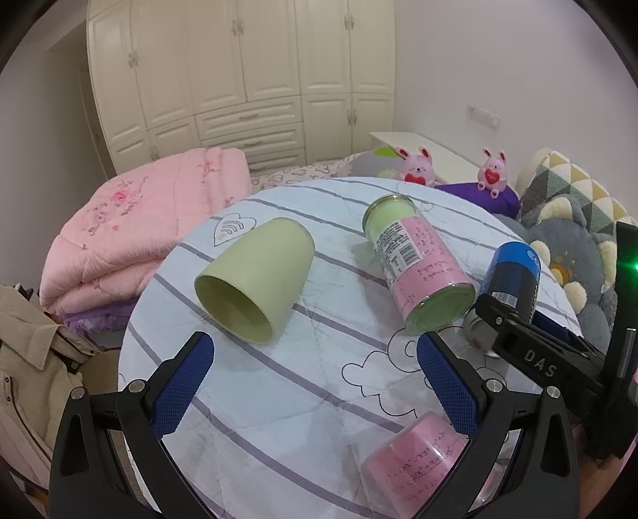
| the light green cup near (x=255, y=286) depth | 167 millimeters |
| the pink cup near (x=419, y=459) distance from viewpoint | 88 millimeters |
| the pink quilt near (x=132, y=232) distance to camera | 625 millimeters |
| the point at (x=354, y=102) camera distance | 1637 millimeters |
